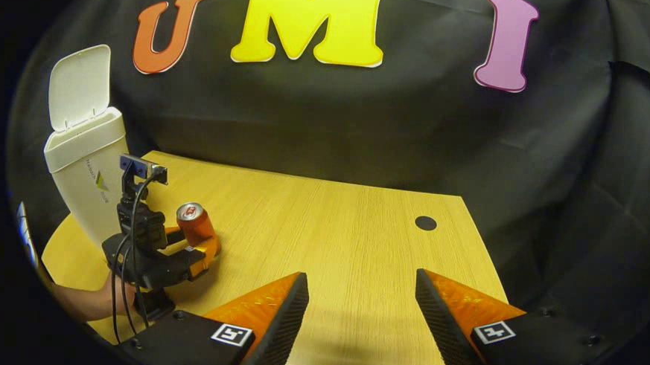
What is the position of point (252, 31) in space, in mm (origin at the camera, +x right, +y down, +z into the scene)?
(-187, -388, 433)

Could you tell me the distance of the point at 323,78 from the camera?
0.479 meters

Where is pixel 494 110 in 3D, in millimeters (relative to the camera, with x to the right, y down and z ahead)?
(387, -189, 428)

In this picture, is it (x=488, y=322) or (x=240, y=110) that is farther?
(x=240, y=110)

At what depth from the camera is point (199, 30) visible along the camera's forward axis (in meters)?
0.439

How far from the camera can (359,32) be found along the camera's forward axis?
40.0cm

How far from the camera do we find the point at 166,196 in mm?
571

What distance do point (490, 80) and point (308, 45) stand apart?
16.28 inches

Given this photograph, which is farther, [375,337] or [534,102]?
[534,102]

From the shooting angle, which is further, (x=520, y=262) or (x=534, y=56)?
(x=520, y=262)

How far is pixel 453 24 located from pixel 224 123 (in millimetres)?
631

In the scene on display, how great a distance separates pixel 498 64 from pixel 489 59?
0.082 feet

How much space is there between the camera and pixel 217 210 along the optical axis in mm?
553

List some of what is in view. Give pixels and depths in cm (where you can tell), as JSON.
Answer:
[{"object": "can", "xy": [194, 225], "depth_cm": 35.7}, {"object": "bin", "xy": [88, 173]}]

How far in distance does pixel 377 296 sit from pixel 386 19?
24.10 inches

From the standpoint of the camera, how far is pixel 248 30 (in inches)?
16.97

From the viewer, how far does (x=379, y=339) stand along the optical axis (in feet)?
0.966

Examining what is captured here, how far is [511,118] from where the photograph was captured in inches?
16.74
